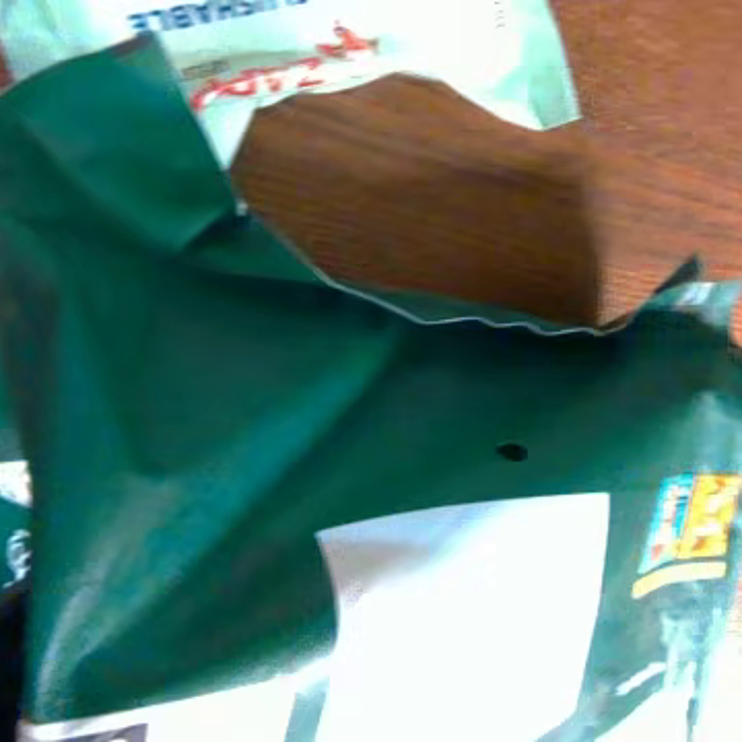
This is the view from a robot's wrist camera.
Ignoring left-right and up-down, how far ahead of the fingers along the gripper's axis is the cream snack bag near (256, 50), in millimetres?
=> 102 millimetres ahead.
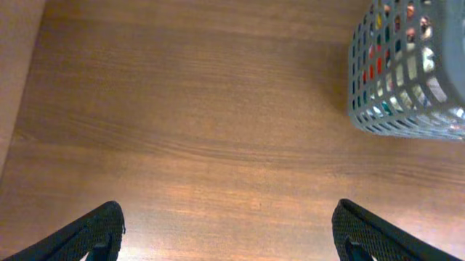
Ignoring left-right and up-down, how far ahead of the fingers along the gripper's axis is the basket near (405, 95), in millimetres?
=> 195 millimetres ahead.
